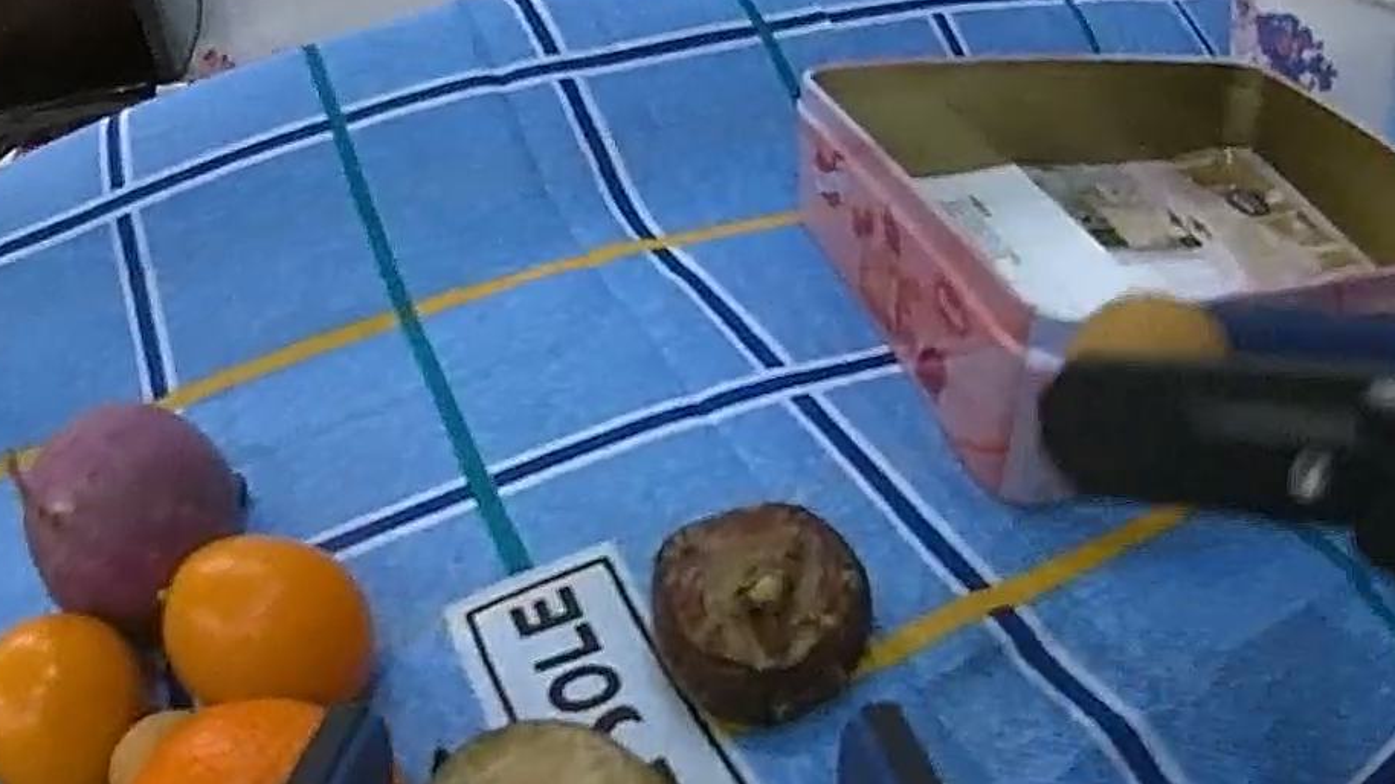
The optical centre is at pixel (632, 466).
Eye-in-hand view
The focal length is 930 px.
Provide the 3D position vector of the white flowered mug in the camera's frame, axes x right, y down, z forward, in centimetres.
=> (27.1, -16.9, 24.5)
